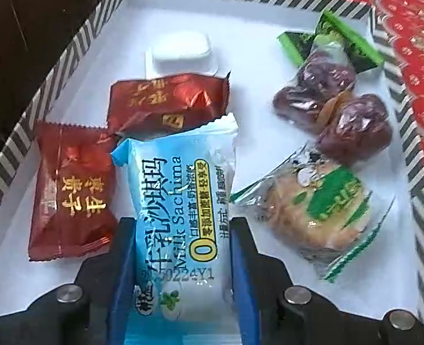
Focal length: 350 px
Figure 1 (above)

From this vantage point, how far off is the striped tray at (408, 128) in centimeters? 18.9 cm
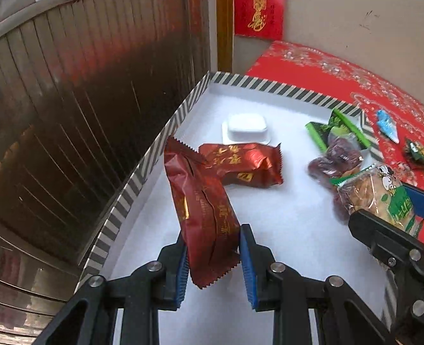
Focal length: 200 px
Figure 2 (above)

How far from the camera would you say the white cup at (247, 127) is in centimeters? 19.5 cm
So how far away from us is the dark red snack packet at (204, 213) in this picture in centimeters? 9.4 cm
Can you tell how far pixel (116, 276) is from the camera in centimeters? 12.1 cm
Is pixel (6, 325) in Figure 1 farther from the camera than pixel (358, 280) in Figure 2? no
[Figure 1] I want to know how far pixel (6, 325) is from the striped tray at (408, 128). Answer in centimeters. 21.6 cm
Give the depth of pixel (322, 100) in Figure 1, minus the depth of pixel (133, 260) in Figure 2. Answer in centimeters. 6.7 cm
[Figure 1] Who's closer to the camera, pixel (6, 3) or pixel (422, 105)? pixel (422, 105)
